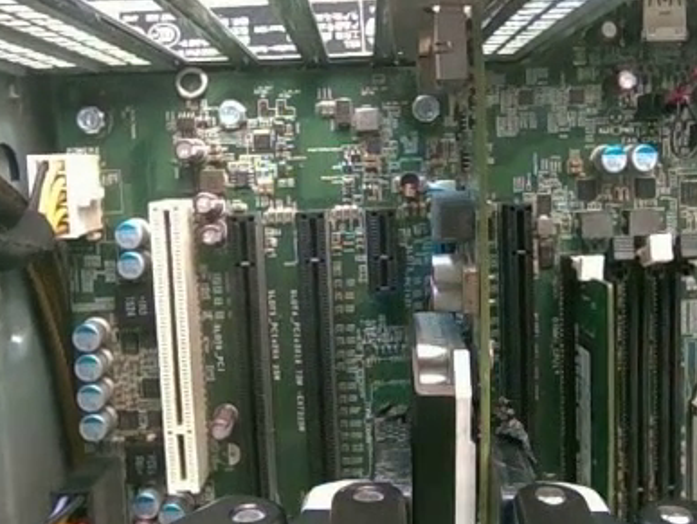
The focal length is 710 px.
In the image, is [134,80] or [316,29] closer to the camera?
[316,29]

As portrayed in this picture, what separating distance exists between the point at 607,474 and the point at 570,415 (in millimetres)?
24

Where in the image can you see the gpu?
(443, 465)

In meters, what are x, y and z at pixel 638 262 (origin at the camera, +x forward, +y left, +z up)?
(0.206, -0.087, 0.000)

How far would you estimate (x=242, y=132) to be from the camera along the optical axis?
0.706ft

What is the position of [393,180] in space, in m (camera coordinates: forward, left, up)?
(0.216, -0.014, 0.025)

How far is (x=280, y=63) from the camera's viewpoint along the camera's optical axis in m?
0.209

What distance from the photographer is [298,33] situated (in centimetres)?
16.8

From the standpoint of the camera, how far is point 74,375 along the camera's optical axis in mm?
222

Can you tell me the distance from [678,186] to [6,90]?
7.85 inches

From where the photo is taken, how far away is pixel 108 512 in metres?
0.215

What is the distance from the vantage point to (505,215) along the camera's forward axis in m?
0.211

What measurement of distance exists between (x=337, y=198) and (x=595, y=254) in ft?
0.269

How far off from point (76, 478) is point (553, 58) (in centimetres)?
18.8

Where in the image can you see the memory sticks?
[595, 357]

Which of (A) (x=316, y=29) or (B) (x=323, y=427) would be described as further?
(B) (x=323, y=427)

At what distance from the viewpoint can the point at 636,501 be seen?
223 millimetres

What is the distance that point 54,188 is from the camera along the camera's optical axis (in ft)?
0.633

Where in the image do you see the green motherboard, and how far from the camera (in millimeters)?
(649,249), 200 millimeters

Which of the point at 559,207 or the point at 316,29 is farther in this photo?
the point at 559,207
